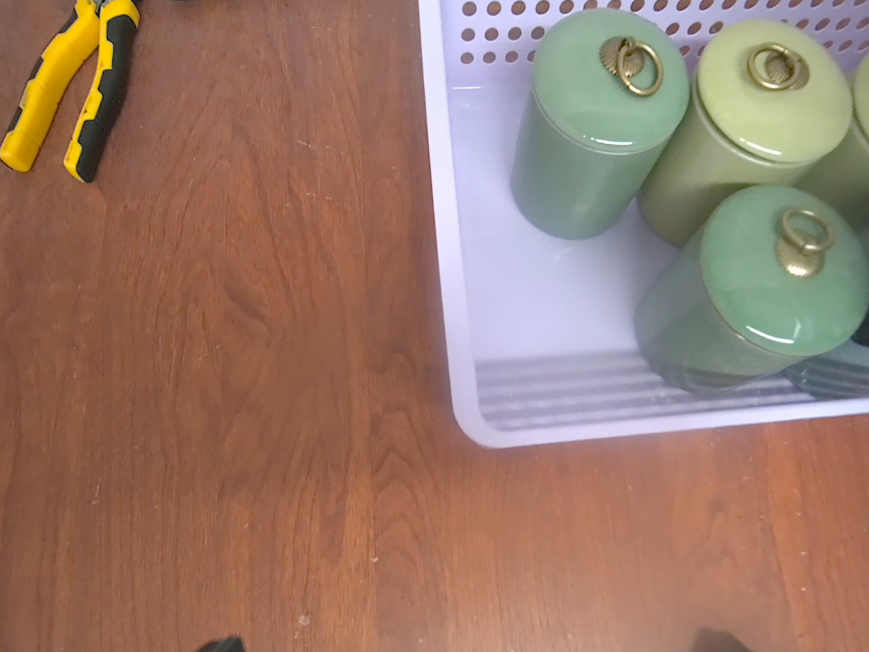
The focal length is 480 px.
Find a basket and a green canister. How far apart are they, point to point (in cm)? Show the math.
Basket: at (551, 377), depth ≈ 29.0 cm
Green canister: at (609, 85), depth ≈ 23.0 cm
Gap in the image plane ≈ 13.2 cm
Depth gap = 29.0 - 23.0 = 6.0 cm
Distance = sqrt(gap in the image plane^2 + depth gap^2) = sqrt(13.2^2 + 6.0^2) = 14.5 cm
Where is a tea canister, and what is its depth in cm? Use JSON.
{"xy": [766, 118], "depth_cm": 23.2}
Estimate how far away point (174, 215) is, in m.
0.300
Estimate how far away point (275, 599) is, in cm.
25.4
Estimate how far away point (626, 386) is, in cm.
29.1
